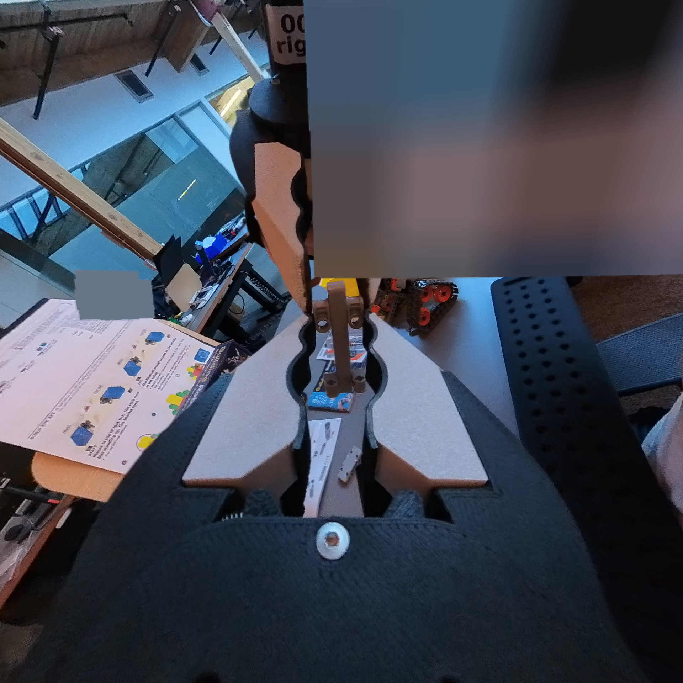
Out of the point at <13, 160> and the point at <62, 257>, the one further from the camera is the point at <62, 257>.
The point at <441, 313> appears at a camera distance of 55.5 cm.
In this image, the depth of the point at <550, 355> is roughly 37.2 cm.
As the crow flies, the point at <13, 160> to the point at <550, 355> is 385.8 cm.
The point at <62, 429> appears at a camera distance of 45.0 cm.
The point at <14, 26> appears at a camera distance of 307.2 cm.
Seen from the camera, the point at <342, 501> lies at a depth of 45.5 cm.
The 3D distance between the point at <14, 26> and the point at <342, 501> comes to 568.6 cm.
